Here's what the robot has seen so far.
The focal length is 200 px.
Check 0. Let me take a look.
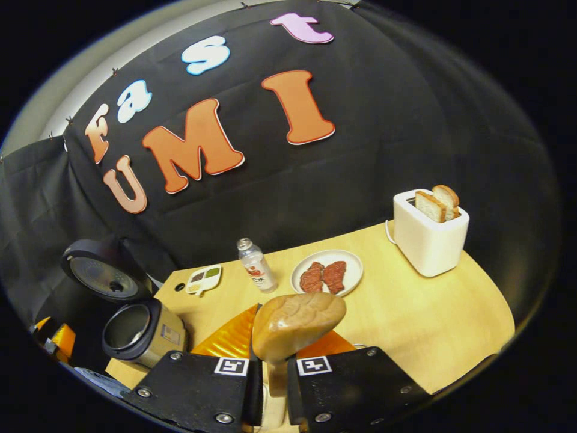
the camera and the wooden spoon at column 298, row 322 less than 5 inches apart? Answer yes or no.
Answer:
Yes
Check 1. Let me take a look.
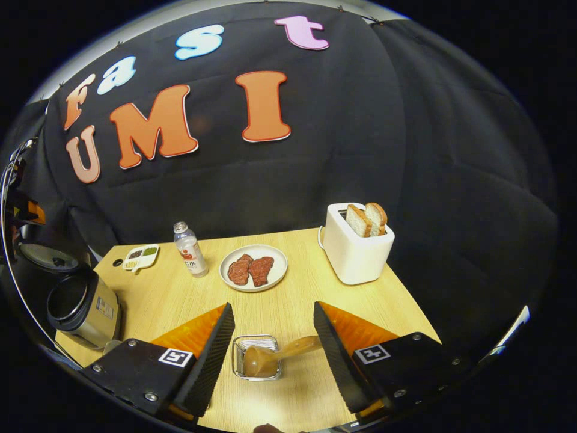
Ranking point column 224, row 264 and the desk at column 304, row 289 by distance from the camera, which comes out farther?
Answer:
Point column 224, row 264 lies farther out.
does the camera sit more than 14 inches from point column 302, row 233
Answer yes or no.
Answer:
Yes
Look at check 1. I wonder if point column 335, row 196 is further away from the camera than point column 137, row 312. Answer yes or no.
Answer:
Yes
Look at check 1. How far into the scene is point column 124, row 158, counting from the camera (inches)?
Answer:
The depth is 19.5 inches.
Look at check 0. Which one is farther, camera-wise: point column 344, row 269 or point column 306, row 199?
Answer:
Looks like point column 306, row 199.
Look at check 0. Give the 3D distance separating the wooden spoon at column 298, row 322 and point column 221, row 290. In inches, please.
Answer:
The distance is about 23.6 inches.
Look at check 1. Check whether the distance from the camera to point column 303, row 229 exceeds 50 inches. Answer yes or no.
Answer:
No
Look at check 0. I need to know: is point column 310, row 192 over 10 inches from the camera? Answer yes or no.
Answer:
Yes
